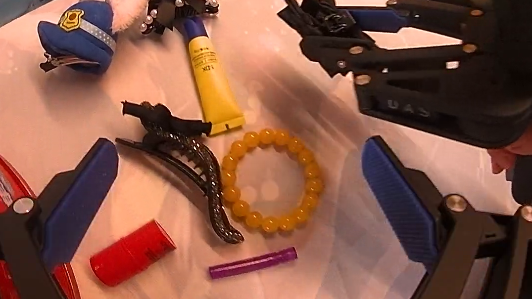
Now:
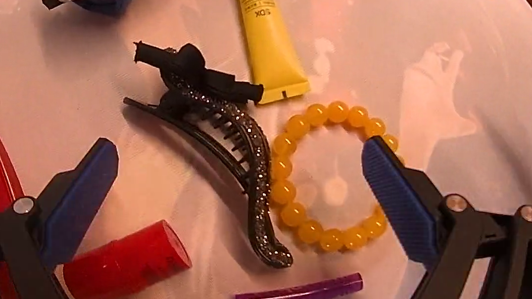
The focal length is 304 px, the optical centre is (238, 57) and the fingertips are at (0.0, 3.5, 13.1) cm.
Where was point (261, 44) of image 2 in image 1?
[208, 92]
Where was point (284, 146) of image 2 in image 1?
[229, 162]
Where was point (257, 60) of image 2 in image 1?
[206, 103]
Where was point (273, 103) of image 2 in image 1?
[219, 133]
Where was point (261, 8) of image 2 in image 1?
[206, 64]
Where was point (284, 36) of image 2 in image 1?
[225, 84]
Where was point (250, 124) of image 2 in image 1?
[204, 150]
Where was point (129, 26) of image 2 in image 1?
[110, 82]
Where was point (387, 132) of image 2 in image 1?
[306, 148]
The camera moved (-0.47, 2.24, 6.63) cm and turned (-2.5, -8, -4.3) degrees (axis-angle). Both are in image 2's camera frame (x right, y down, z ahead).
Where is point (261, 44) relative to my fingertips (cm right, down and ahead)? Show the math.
Match in image 1: (208, 92)
Lens distortion: small
With the camera's turn undone = (208, 92) rotated by (2.5, 8, 4.3) degrees = (249, 78)
Shift in y = 78 - 44 = 34 px
Pixels from centre = 78 - 57 = 21 px
Depth = (focal length · move down - pixels from centre · move ahead) / shift = (304 · 2.24 - 21 · 6.63) / 34 = (680.96 - 139.23) / 34 = 541.73 / 34 = 15.9 cm
Right of the camera = (x - centre x) · depth / focal length = (261 - 238) · 15.9 / 304 = 1.2 cm
Down from the camera = (y - centre y) · depth / focal length = (44 - 57) · 15.9 / 304 = -0.7 cm
Offset = (right, down, depth) - fingertips = (1.2, -0.7, 15.9) - (0.0, 3.5, 13.1) = (1.2, -4.2, 2.8) cm
Between the fingers? no
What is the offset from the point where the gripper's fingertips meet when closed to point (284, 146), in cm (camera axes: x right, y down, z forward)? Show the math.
Match in image 1: (229, 162)
Lens distortion: too large to triangulate
Depth by eye ≈ 14.0 cm
Right of the camera = (x - centre x) · depth / focal length = (284 - 238) · 14.0 / 304 = 2.1 cm
Down from the camera = (y - centre y) · depth / focal length = (146 - 57) · 14.0 / 304 = 4.1 cm
Offset = (right, down, depth) - fingertips = (2.1, 4.1, 14.0) - (0.0, 3.5, 13.1) = (2.1, 0.6, 0.9) cm
Between the fingers? maybe
